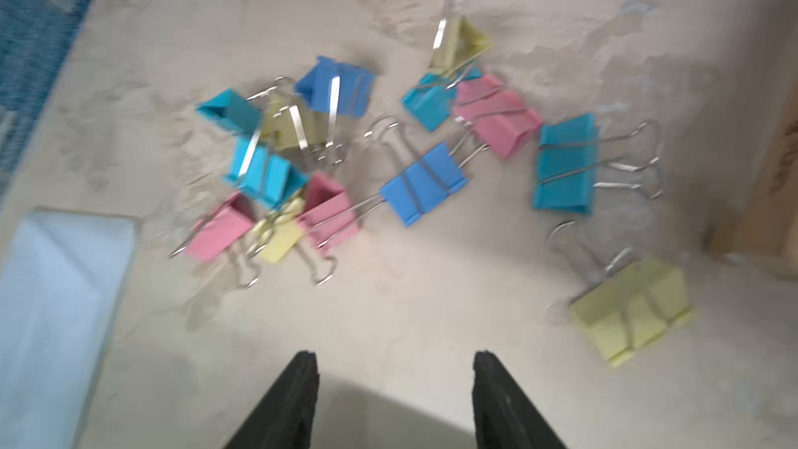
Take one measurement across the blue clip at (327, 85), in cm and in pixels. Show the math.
Physical size ≈ 5.4 cm
Opposite edges: (301, 78), (369, 97)
Size in pixels = sqrt((369 - 301)^2 + (97 - 78)^2) = 71 px
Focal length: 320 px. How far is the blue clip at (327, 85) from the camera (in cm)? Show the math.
Distance = focal length * physical size / size in pixels = 320 * 5.4 / 71 = 24.3 cm
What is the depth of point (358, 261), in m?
0.23
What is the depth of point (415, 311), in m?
0.21
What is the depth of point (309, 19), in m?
0.30
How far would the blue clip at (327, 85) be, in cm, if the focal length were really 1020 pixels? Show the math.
Distance = focal length * physical size / size in pixels = 1020 * 5.4 / 71 = 77.6 cm
